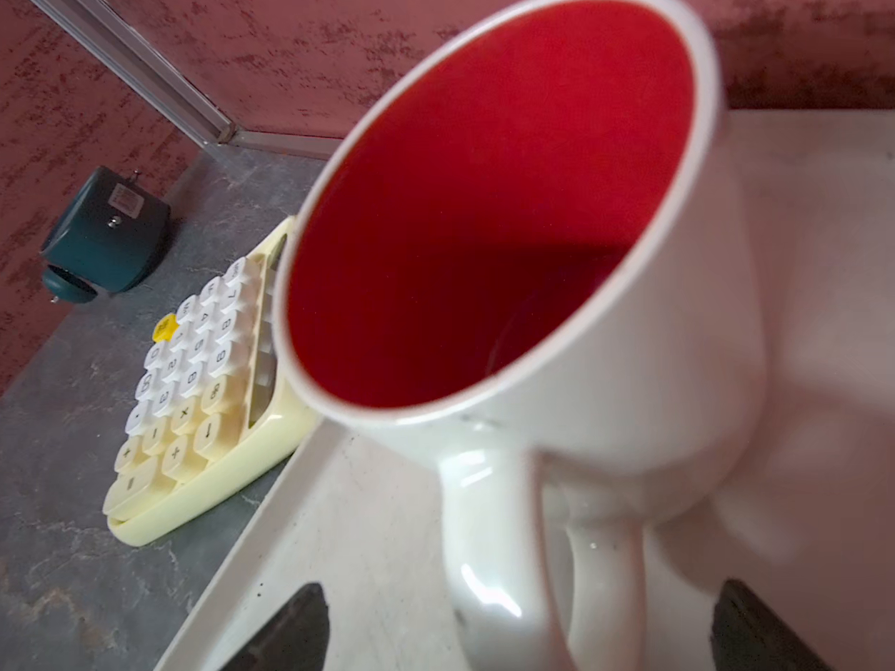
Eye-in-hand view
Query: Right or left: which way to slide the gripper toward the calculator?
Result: Measured against the claw, the calculator lies left.
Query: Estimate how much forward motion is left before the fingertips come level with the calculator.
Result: Along the gripper's pointing direction, the calculator lies ahead of the fingertips by 10.1 cm.
